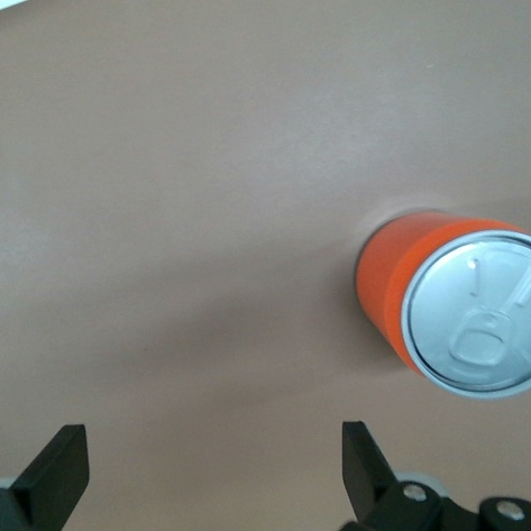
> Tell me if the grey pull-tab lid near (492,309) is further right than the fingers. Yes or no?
yes
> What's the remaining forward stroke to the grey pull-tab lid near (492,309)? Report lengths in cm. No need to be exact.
25 cm
